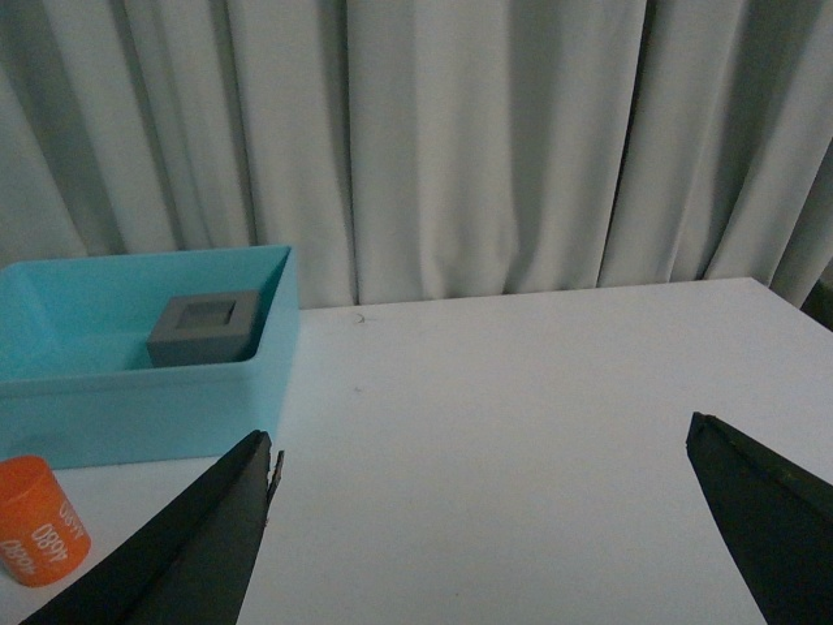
Looking at this frame, should the TCP go left to align with the small orange cylinder at (44, 539)?
a) No
b) Yes
Answer:
b)
Figure out if the end effector must move up or down in its own image frame to point at the small orange cylinder at (44, 539).
a) up
b) down
Answer:
b)
How far past the fingertips, in the pointing direction, is the small orange cylinder at (44, 539)?
a) 7.8 cm
b) 14.7 cm
Answer:
b)
